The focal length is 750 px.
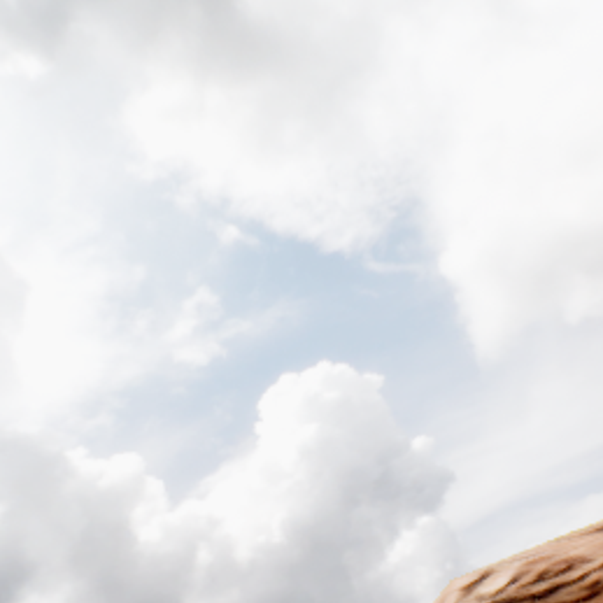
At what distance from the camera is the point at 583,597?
4983 mm

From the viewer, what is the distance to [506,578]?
5.96 m

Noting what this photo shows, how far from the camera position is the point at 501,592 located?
553 cm

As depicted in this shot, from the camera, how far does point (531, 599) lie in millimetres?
5096

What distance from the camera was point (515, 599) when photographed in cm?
522

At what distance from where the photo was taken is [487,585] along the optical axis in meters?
5.89
